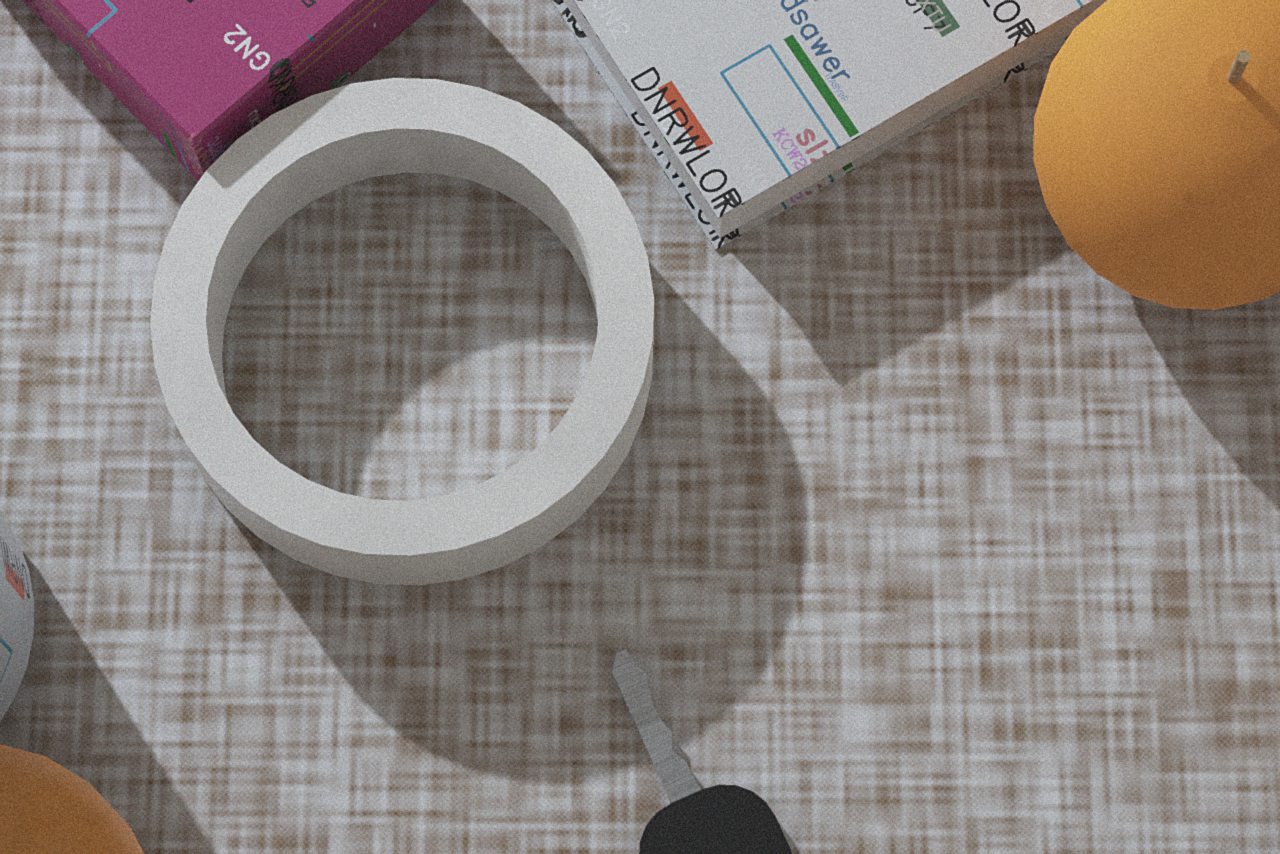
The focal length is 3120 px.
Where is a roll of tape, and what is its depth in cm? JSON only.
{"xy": [346, 154], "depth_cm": 62.1}
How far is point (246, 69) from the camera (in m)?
0.611
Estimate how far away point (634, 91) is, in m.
0.621
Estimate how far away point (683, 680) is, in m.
0.607
